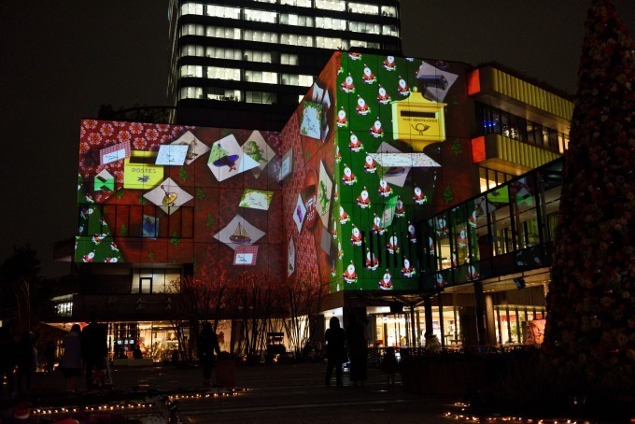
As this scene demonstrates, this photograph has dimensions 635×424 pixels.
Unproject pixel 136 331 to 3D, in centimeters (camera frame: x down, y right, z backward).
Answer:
(868, -1317, -4966)

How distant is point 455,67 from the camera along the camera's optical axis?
44.1m

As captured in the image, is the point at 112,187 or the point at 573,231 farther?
the point at 112,187

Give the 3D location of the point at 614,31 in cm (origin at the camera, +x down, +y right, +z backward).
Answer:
(-258, 424, -972)

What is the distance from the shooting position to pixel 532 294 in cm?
3697

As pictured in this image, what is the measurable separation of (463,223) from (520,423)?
88.7 ft

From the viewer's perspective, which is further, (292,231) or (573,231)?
(292,231)

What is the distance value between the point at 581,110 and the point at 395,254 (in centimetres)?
3040

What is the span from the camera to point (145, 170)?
52.3m

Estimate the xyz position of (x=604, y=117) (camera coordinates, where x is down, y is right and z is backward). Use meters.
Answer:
(-1.31, 3.96, -9.39)

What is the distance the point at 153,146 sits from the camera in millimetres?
52906

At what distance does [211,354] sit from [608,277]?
1163cm

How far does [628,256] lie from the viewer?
8.69 meters

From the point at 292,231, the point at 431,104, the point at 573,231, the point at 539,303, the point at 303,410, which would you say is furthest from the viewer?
the point at 292,231

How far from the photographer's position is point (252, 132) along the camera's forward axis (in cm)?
5522

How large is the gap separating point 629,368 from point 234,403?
7209 mm

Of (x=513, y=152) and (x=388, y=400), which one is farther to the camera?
(x=513, y=152)

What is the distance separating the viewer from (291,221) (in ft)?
170

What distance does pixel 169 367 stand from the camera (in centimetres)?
3891

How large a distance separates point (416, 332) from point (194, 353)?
14.3m

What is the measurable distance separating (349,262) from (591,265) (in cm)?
3028

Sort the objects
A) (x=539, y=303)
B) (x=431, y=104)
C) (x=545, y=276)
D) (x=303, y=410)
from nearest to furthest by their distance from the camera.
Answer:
(x=303, y=410) → (x=545, y=276) → (x=539, y=303) → (x=431, y=104)

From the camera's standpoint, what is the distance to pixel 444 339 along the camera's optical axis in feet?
128
